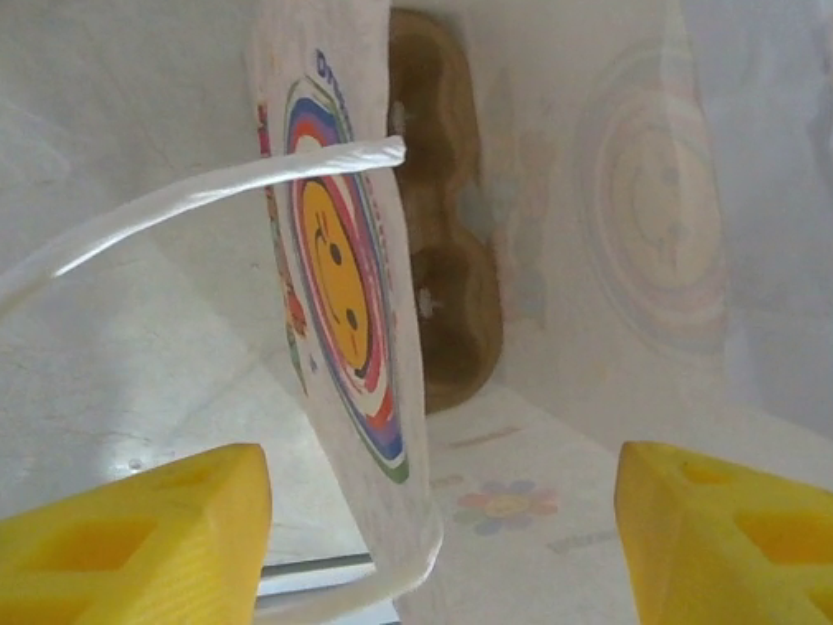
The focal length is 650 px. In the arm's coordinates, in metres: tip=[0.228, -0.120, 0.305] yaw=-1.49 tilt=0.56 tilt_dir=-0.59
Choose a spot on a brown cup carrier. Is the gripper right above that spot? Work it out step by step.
Brown cup carrier: at (446, 279)
Where the gripper would land: (247, 284)
Offset right in the picture ≈ 0.105 m
Offset up in the picture ≈ 0.001 m
Picture right, in the arm's axes = (cos(yaw), sin(yaw)) = (cos(-1.49), sin(-1.49)) = (0.081, -0.997)
Picture up, in the arm's axes = (-sin(yaw), cos(yaw)) = (0.997, 0.081)
Move = offset right × picture right + offset up × picture up = 0.105 × (0.081, -0.997) + 0.001 × (0.997, 0.081) = (0.010, -0.105) m
New position = tip + move = (0.228, -0.120) + (0.010, -0.105) = (0.238, -0.225) m
Length of the move = √(0.010² + (-0.105)²) = 0.105 m
Lined up (within 0.02 m)? 0.105 ≥ 0.02, so no
